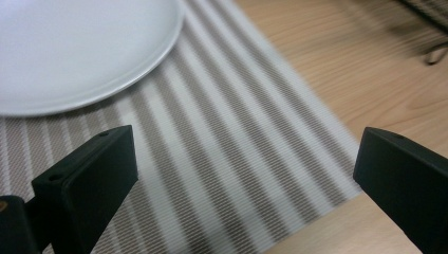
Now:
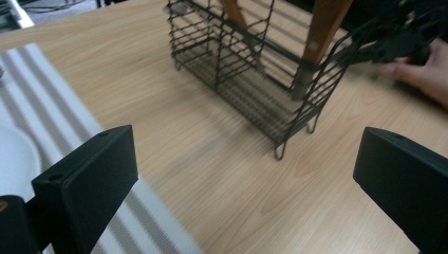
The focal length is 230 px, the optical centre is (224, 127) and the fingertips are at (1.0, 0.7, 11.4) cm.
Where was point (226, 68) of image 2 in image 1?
out of view
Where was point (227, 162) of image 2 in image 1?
[367, 54]
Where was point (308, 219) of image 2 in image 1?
out of view
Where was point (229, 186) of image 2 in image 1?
[370, 76]
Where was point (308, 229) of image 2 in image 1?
out of view
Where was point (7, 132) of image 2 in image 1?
out of view
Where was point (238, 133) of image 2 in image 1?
[379, 32]
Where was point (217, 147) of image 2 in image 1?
[355, 39]
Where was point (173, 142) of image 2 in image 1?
[306, 24]
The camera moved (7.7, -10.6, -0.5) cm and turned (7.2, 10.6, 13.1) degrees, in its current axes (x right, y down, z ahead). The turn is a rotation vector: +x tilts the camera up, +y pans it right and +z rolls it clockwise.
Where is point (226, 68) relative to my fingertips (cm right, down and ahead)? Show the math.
Same point in image 1: out of view, so can't triangulate
Depth ≈ 35.6 cm
Right of the camera = (x - centre x) · depth / focal length = (226 - 224) · 35.6 / 230 = 0.3 cm
Down from the camera = (y - centre y) · depth / focal length = (68 - 127) · 35.6 / 230 = -9.1 cm
From the fingertips = (right, down, depth) - fingertips = (0.3, -9.1, 35.6) - (1.0, 0.7, 11.4) = (-0.7, -9.8, 24.2) cm
Would the fingertips close on that exact spot? no
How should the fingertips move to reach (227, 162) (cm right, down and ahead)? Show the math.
Same point in image 1: (367, 54)
Lens distortion: small
Without the rotation = (367, 54) rotated by (-7.2, -10.6, -13.1) degrees = (296, 67)
Disparity in y = 67 - 162 = -95 px
Pixels from centre = 67 - 127 = -60 px
Depth = (focal length · move down - pixels from centre · move ahead) / disparity = (230 · (-10.6) - (-60) · (-0.5)) / (-95) = (-2438 - 30) / (-95) = -2468 / (-95) = 26.0 cm
Right of the camera = (x - centre x) · depth / focal length = (227 - 224) · 26.0 / 230 = 0.3 cm
Down from the camera = (y - centre y) · depth / focal length = (162 - 127) · 26.0 / 230 = 4.0 cm
From the fingertips = (right, down, depth) - fingertips = (0.3, 4.0, 26.0) - (1.0, 0.7, 11.4) = (-0.7, 3.3, 14.6) cm
Would the fingertips close on that exact spot? no
